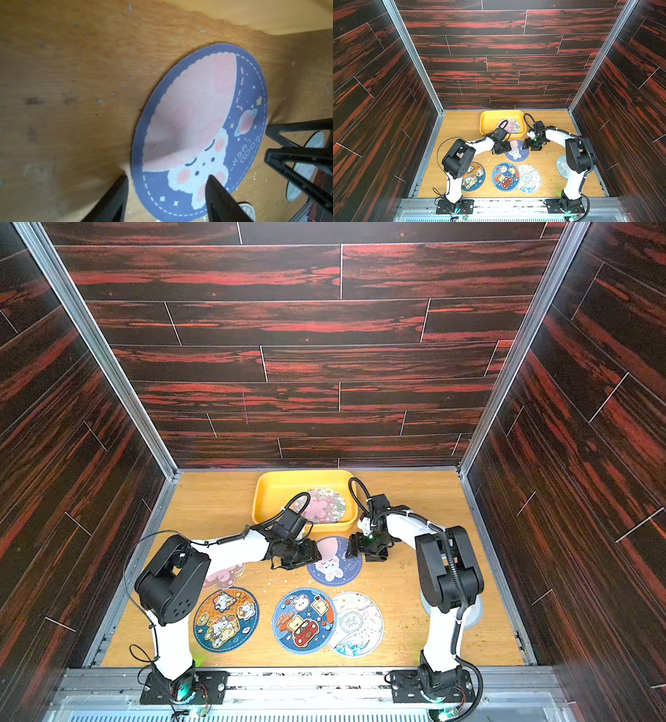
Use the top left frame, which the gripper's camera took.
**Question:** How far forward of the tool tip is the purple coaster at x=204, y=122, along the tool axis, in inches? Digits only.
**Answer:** 1.4

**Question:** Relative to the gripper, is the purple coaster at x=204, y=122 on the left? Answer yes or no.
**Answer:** no

